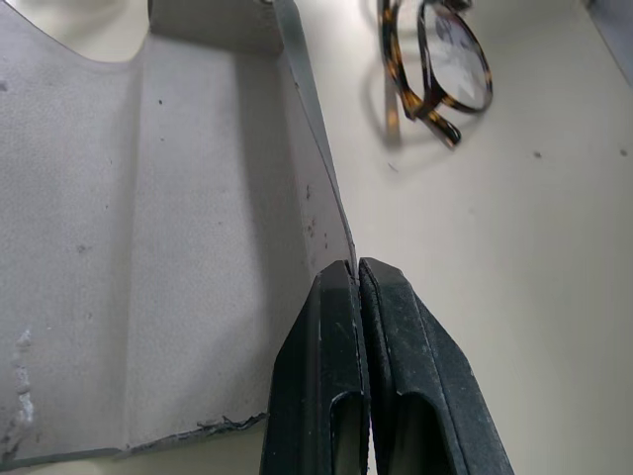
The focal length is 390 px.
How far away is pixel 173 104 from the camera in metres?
0.157

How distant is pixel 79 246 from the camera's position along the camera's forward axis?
0.118 meters

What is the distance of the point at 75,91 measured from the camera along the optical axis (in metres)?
0.155

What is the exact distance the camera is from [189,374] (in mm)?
100

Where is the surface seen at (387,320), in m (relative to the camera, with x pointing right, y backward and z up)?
(0.012, -0.069, -0.015)

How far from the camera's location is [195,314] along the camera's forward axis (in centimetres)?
10.9

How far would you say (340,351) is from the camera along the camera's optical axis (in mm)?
64

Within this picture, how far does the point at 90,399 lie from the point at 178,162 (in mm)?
81

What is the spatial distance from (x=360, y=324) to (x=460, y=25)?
18.6 centimetres

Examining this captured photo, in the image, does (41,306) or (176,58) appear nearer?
(41,306)

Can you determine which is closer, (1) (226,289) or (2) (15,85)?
(1) (226,289)

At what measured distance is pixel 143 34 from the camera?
0.561ft

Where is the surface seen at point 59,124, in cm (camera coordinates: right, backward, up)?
(-9.7, -14.3, 4.2)

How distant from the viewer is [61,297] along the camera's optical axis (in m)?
0.109

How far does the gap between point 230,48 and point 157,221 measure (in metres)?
0.096

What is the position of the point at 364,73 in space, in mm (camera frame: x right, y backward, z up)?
(20, -178, 74)

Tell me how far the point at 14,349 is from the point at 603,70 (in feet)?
0.849

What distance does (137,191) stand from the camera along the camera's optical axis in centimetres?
13.1

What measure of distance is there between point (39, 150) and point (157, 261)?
6.4 centimetres

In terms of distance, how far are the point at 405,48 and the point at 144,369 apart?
6.89 inches

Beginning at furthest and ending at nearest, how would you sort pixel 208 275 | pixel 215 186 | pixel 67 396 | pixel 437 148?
1. pixel 437 148
2. pixel 215 186
3. pixel 208 275
4. pixel 67 396

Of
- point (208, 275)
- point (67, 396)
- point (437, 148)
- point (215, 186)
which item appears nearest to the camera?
point (67, 396)

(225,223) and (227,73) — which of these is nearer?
(225,223)
